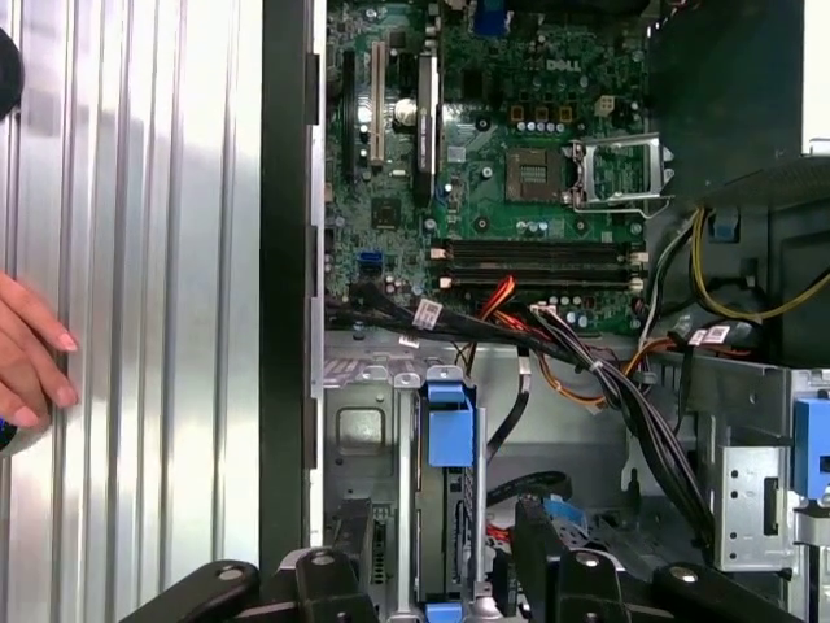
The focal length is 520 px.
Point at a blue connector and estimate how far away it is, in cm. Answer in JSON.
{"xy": [808, 480], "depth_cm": 23.9}
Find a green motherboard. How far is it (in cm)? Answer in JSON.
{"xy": [534, 87], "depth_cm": 38.1}
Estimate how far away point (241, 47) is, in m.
0.389
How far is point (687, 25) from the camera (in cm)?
34.5
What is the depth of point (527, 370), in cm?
33.6
